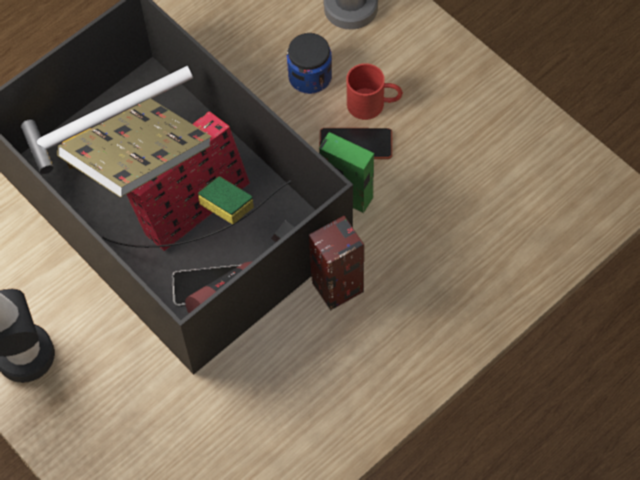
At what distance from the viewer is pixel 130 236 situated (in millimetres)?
2761

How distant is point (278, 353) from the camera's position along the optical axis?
264.4 cm

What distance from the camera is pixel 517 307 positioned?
2676 millimetres

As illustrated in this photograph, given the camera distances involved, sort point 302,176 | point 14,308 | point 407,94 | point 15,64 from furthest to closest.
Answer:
point 15,64
point 407,94
point 302,176
point 14,308

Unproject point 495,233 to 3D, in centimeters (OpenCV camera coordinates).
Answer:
(33.5, -1.2, 274.9)

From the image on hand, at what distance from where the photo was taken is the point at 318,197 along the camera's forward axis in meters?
2.717

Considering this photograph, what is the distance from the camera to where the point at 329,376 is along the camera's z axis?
8.597 ft

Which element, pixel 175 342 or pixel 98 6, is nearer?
pixel 175 342

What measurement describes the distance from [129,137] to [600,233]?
907mm

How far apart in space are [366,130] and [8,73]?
1448 millimetres

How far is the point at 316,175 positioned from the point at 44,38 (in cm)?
159.1

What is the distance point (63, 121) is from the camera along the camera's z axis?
2.881 metres

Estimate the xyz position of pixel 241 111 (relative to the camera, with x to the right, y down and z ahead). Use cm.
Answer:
(-15.0, -24.5, 274.4)

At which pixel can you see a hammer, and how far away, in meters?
[95,118], 2.702 meters

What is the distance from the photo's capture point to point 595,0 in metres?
3.995

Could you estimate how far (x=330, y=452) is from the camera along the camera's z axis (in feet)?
8.376

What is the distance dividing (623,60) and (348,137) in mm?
1333

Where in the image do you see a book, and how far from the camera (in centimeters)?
[134, 147], 258.8 centimeters

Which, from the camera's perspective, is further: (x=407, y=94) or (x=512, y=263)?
(x=407, y=94)
